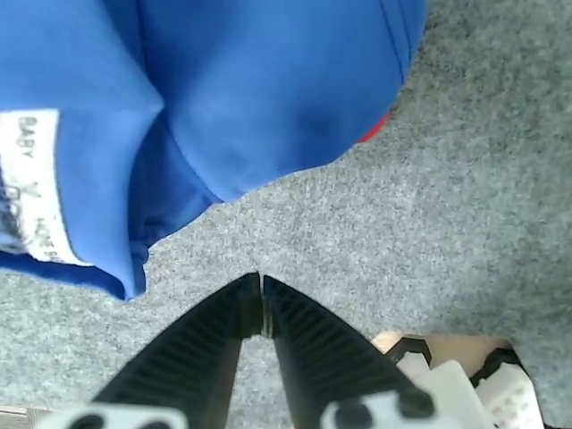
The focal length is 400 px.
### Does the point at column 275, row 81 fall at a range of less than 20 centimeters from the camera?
yep

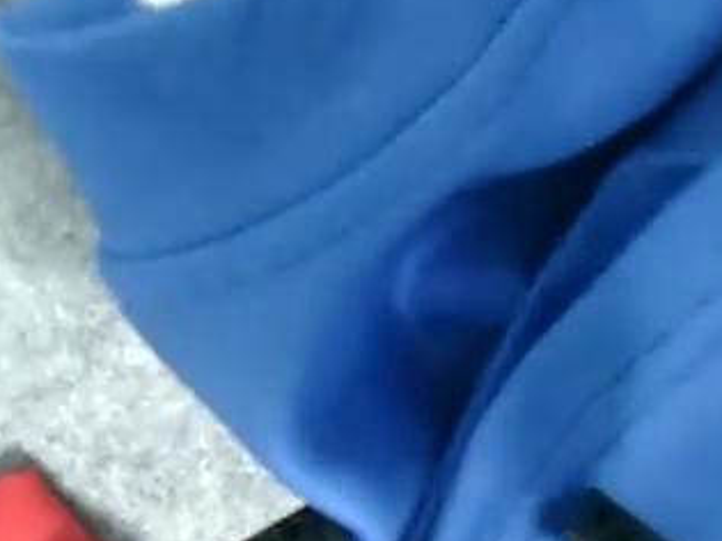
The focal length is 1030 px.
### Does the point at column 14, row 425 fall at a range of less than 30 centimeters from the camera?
yep

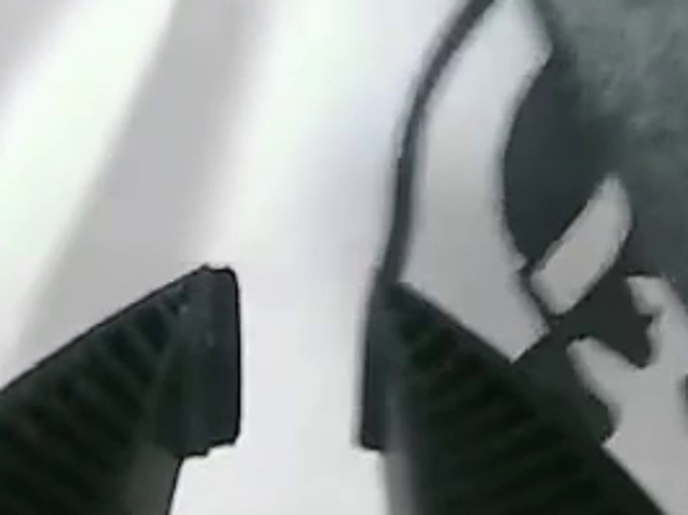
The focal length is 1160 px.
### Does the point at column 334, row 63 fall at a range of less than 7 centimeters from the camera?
nope

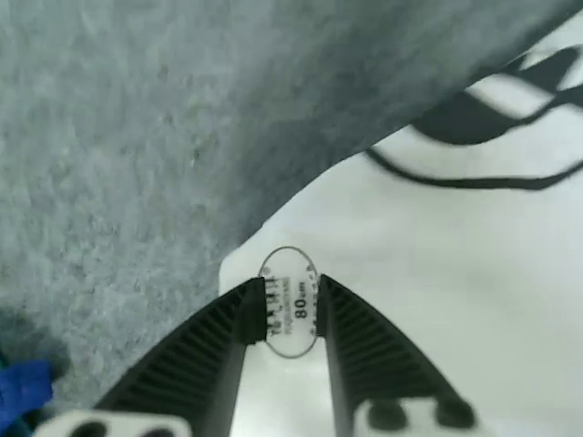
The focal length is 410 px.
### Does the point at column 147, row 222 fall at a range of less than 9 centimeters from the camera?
nope

